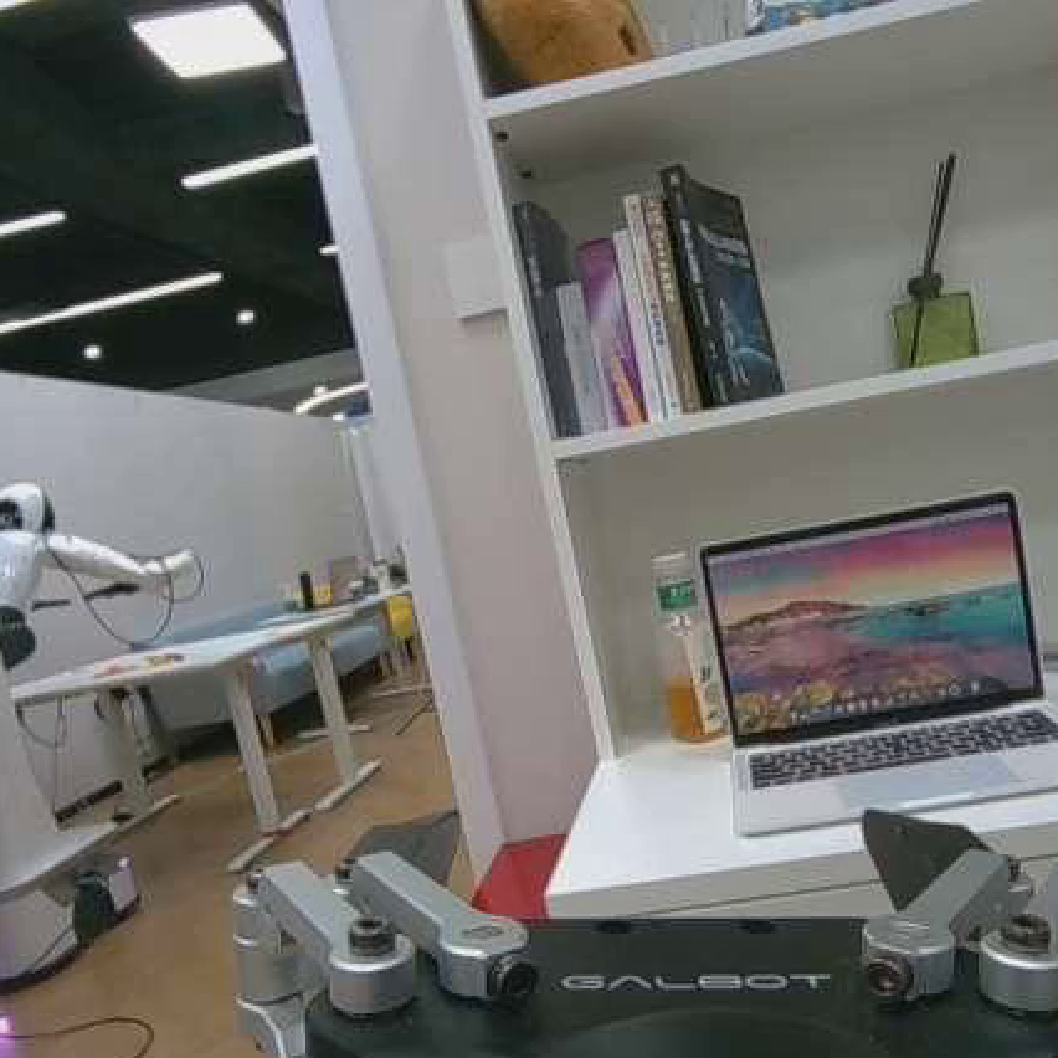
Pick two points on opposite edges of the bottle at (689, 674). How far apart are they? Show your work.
True size ≈ 19.6 cm
Opposite edges: (676, 555), (697, 740)
Size in pixels = √((697 − 676)² + (740 − 555)²) = 186 px
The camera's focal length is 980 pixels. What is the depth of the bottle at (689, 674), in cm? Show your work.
Depth = focal length × true size / size in pixels = 980 × 19.6 / 186 = 103.3 cm
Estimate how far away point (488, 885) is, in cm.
115.7
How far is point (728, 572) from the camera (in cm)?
91.9
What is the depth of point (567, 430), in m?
1.050
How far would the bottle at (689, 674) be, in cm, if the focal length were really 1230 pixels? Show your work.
Depth = focal length × true size / size in pixels = 1230 × 19.6 / 186 = 129.6 cm
